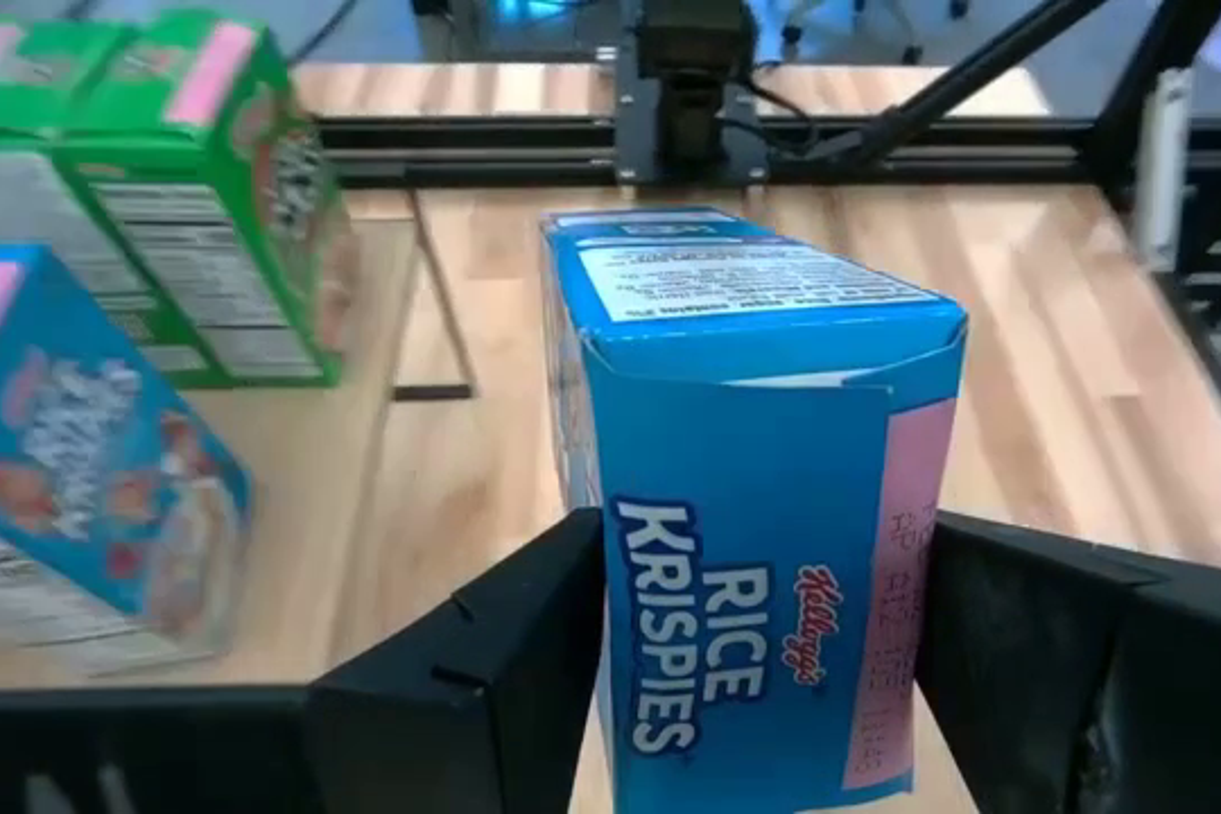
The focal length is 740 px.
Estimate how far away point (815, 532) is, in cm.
8.2
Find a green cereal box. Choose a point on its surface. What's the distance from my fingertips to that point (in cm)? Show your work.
Where the fingertips would meet: pixel (742, 542), depth ≈ 11.0 cm
Green cereal box: pixel (193, 143), depth ≈ 21.5 cm
Ahead = object depth − fingertip depth = 21.5 − 11.0 = 10.5 cm
Right of the fingertips ≈ -15.3 cm
Down from the fingertips ≈ -9.9 cm
Straight-line distance = √(ahead² + right² + down²) = √(10.5² + (-15.3)² + (-9.9)²) = 21.0 cm
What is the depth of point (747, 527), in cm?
8.0
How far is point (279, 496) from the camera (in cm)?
28.2
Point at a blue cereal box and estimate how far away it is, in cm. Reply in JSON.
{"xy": [96, 487], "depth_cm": 19.2}
